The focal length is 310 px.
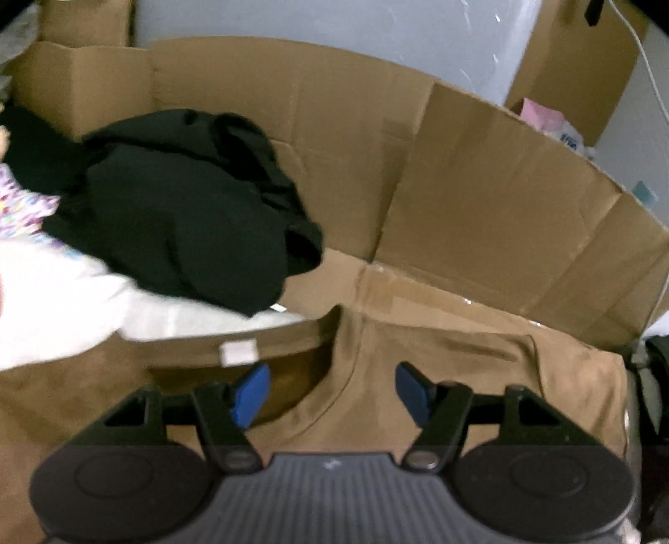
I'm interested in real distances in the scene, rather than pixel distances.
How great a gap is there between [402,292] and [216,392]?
28.2 centimetres

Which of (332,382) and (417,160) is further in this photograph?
(417,160)

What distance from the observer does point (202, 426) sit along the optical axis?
0.231 feet

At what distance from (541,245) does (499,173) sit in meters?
0.100

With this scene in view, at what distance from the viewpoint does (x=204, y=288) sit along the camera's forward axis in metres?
0.248

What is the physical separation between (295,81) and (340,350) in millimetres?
246

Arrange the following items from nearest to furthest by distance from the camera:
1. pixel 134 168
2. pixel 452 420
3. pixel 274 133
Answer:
pixel 452 420
pixel 134 168
pixel 274 133

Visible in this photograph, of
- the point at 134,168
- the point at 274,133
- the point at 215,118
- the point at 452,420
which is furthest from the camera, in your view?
the point at 274,133

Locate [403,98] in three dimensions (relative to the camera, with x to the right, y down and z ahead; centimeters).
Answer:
(6.1, -17.0, 22.2)

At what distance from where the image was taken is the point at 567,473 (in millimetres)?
42

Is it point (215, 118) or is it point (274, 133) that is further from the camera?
point (274, 133)

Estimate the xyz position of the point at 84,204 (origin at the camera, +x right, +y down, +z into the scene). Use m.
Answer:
(-0.240, -0.087, 0.217)

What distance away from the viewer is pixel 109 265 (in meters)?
0.240

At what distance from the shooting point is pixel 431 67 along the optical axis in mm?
225

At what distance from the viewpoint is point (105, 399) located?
0.174 m

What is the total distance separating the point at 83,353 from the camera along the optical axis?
183 mm

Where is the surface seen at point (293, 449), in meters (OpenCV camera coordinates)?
(-0.027, 0.107, 0.192)

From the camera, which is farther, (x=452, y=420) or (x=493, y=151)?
(x=493, y=151)

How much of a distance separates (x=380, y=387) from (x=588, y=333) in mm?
356

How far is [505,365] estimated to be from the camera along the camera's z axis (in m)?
0.270

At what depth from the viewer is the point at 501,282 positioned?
327 millimetres

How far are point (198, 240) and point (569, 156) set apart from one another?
335 mm

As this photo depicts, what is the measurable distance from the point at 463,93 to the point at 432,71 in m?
0.067
